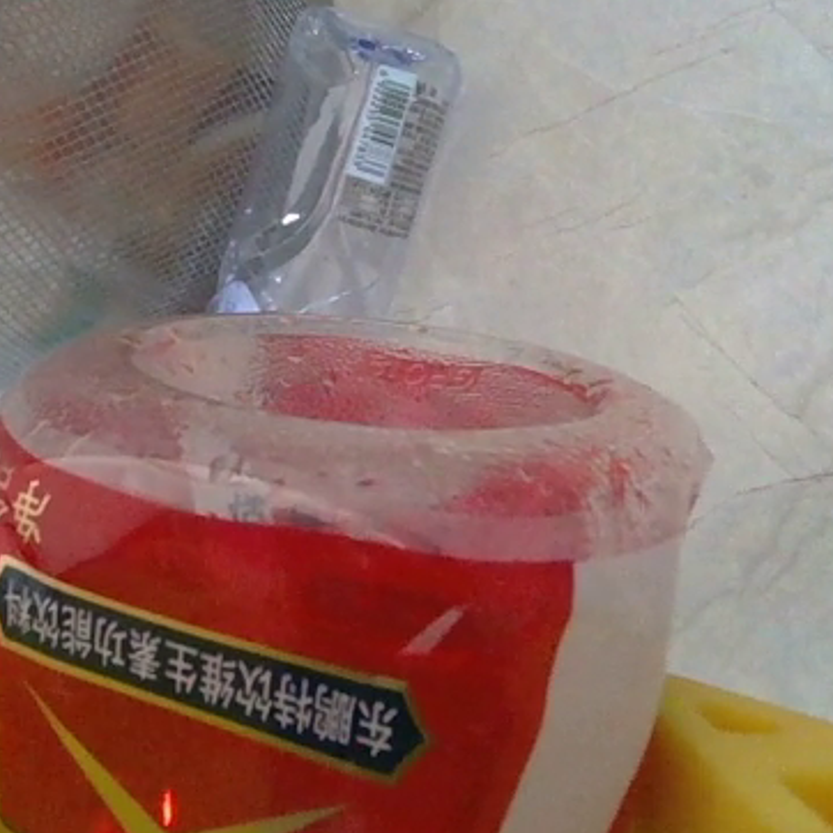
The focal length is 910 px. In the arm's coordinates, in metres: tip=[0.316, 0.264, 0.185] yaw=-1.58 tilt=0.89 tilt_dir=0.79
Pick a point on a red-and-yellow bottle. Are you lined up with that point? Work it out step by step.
Red-and-yellow bottle: pixel (297, 615)
Where the gripper would land if it went straight down: (300, 728)
Gap right in the picture ≈ 0.019 m
Gap up in the picture ≈ 0.016 m
Picture right, in the arm's axes = (cos(yaw), sin(yaw)) = (cos(-1.58), sin(-1.58)) = (-0.009, -1.000)
Picture up, in the arm's axes = (-sin(yaw), cos(yaw)) = (1.000, -0.009)
Move = gap right × picture right + gap up × picture up = 0.019 × (-0.009, -1.000) + 0.016 × (1.000, -0.009) = (0.016, -0.019) m
New position = tip + move = (0.316, 0.264) + (0.016, -0.019) = (0.332, 0.245) m
Distance to move = √(0.016² + (-0.019)²) = 0.025 m
Lined up (within 0.02 m)? 0.025 ≥ 0.02, so no
